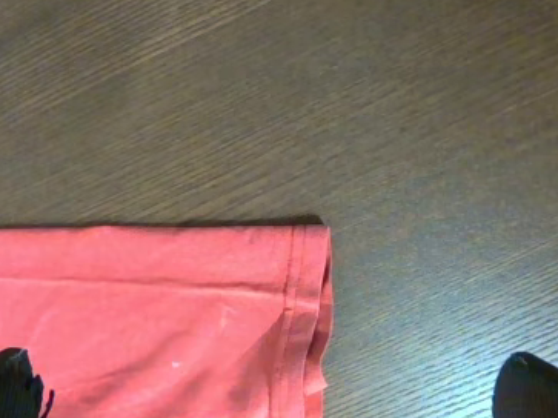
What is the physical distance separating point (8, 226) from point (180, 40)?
136 millimetres

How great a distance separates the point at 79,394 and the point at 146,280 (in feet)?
0.233

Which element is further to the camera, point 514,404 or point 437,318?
point 437,318

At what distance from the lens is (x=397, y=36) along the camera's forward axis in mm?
262

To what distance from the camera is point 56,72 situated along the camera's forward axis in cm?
26.1

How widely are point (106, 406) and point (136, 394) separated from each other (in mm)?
17

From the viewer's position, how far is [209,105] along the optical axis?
0.262m

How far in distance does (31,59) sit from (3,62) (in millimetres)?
15

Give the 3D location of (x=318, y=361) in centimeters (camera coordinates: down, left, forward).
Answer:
(8.0, -2.1, 26.6)

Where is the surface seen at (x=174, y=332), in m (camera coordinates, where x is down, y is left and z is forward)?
(0.065, 0.055, 0.265)

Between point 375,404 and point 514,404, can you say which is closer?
point 514,404

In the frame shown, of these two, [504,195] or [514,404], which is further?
[504,195]

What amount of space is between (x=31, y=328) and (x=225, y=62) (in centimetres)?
17.5

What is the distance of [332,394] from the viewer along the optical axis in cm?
26.7

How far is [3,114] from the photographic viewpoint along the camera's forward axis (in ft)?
0.857

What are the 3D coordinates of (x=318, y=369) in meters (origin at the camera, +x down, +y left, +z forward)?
(0.085, -0.021, 0.266)

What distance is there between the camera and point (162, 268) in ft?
0.866

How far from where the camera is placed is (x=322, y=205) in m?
0.264

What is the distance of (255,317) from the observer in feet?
0.867

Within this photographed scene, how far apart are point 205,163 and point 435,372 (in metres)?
0.164

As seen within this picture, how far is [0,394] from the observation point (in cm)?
8.2
